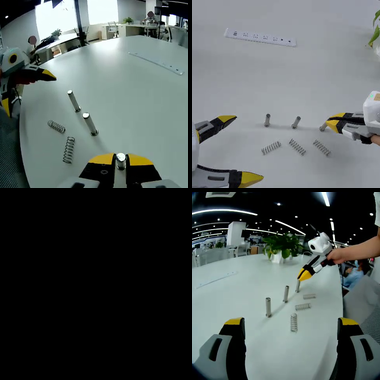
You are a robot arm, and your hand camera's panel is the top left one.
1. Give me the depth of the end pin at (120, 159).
0.095 m
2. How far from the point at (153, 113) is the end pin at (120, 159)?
0.155 m
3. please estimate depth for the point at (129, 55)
0.488 m
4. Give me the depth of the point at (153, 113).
0.204 m
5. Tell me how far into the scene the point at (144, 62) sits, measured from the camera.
0.407 m
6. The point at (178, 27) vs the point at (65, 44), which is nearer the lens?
the point at (178, 27)
